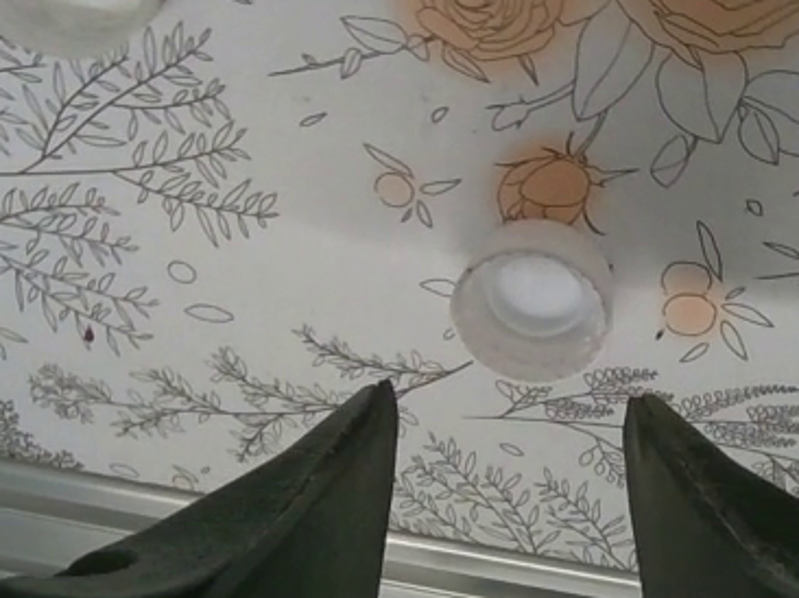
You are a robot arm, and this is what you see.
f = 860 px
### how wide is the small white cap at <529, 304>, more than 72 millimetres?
no

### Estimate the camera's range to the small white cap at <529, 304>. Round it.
17 centimetres

